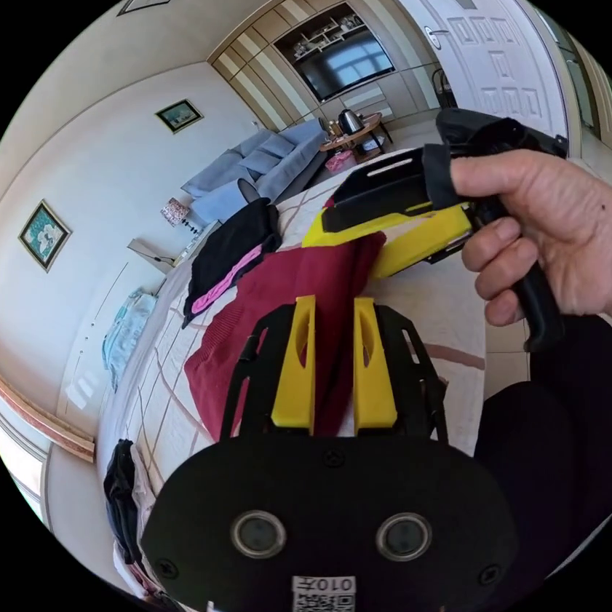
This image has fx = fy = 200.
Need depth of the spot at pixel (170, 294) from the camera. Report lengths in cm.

Estimated at 108.0 centimetres.

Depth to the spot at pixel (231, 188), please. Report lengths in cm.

It's roughly 150.3 centimetres from the lens.

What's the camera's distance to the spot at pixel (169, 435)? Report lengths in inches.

Somewhere near 13.4 inches.

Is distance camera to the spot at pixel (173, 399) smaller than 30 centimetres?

no

